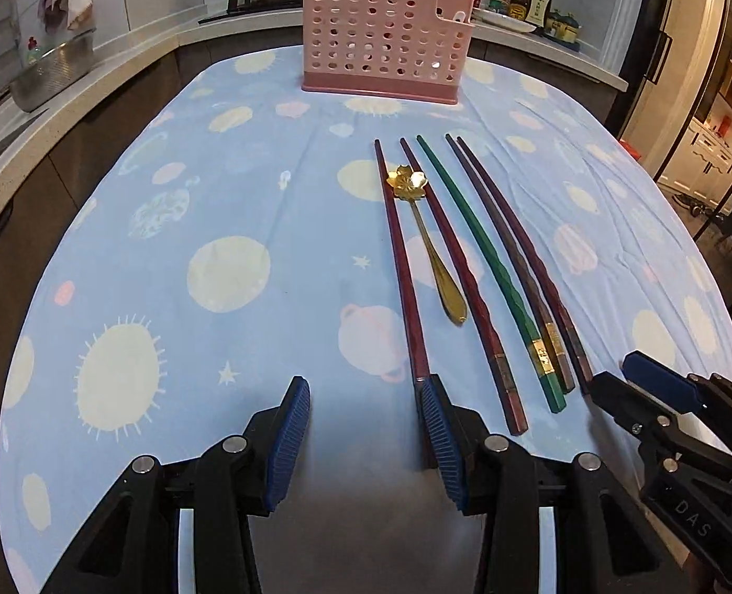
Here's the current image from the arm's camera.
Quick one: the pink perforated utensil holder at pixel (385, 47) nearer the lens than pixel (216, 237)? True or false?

False

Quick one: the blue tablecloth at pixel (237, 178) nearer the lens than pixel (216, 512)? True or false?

False

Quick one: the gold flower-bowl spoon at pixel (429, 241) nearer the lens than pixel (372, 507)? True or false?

False

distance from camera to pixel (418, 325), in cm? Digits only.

15.3

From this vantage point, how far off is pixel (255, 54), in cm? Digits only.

36.2

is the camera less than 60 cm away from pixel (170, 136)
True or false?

True

